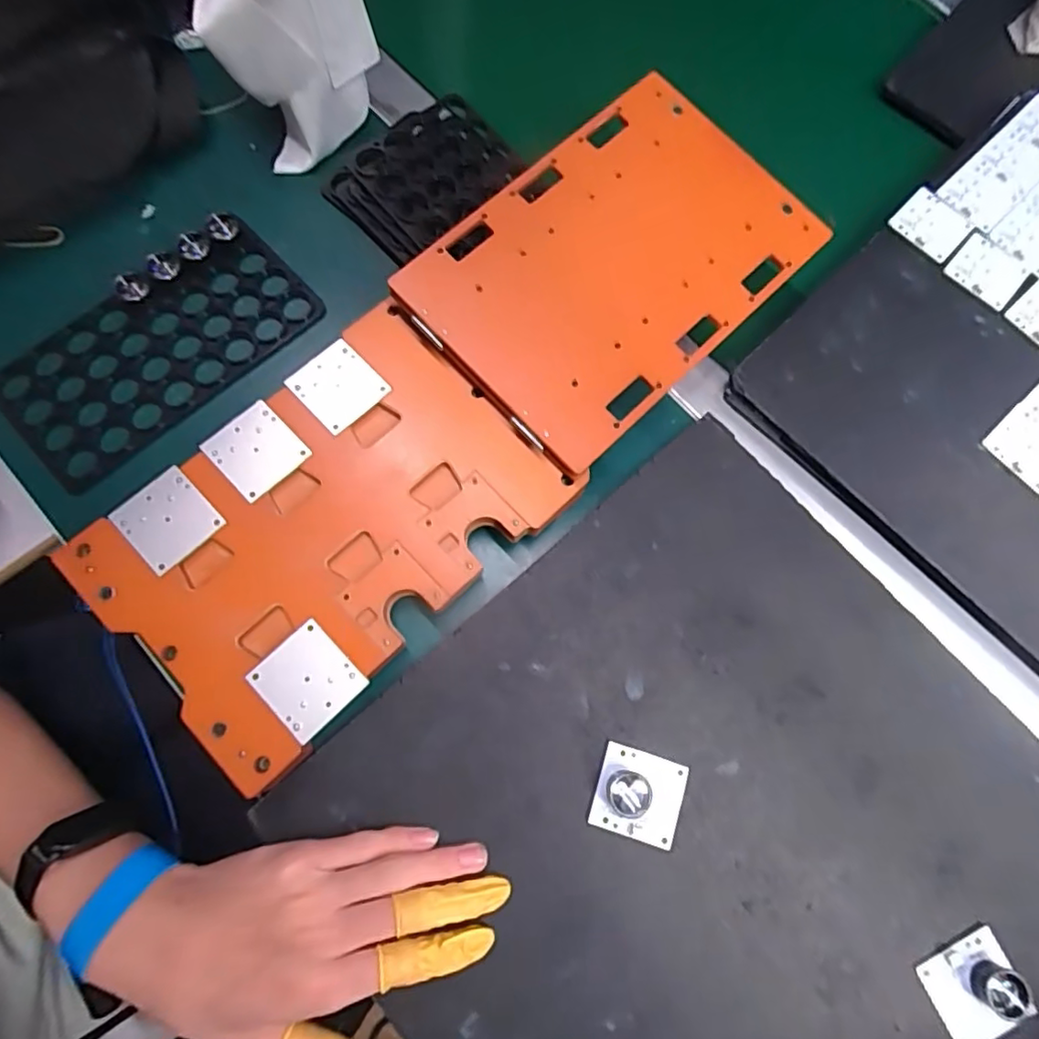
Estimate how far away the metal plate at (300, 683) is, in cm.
30.8
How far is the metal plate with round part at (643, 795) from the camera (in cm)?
32.3
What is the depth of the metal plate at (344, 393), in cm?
35.2
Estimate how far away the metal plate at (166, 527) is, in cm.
32.6
